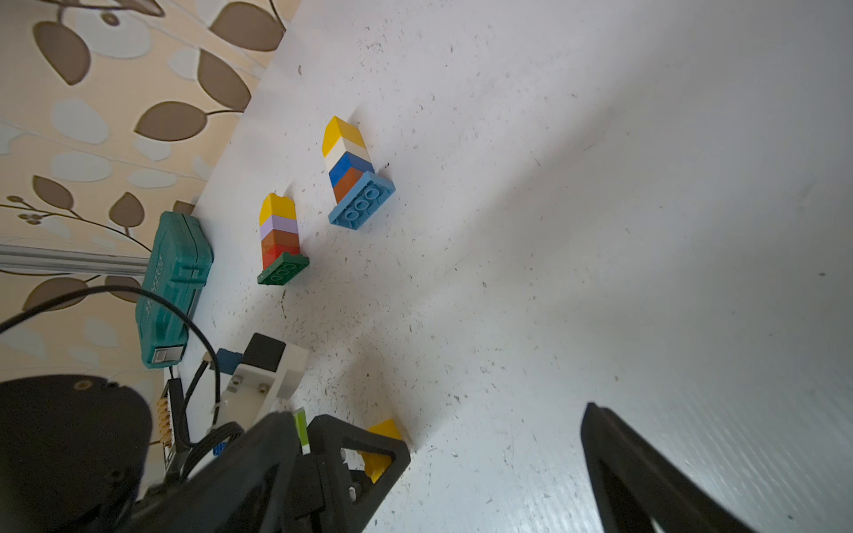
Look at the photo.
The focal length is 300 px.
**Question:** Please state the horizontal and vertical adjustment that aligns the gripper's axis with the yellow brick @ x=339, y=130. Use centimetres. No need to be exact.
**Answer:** The in-plane displacement from the gripper axis to the yellow brick @ x=339, y=130 amounts to 10 cm left and 6 cm up.

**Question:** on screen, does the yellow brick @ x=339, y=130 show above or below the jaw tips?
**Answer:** The yellow brick @ x=339, y=130 appears above the jaw tips in the image.

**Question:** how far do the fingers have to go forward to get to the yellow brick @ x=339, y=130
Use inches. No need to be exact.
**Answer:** The forward offset of the yellow brick @ x=339, y=130 from the gripper's fingertips along the tool axis is 10 in.

